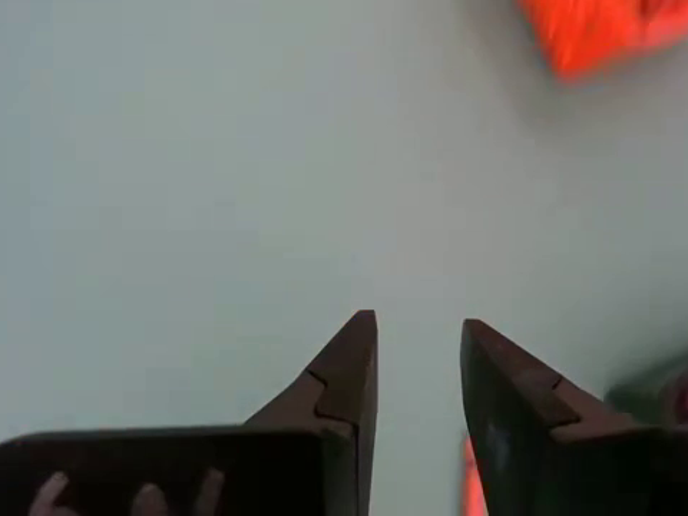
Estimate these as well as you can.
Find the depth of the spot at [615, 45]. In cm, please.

18.9 cm

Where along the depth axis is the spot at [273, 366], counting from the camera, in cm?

19.0 cm

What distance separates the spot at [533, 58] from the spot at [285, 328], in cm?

17.8 cm

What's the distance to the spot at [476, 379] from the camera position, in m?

0.088 m

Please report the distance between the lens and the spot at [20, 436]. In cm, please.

18.3 cm

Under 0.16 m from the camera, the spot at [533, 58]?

no

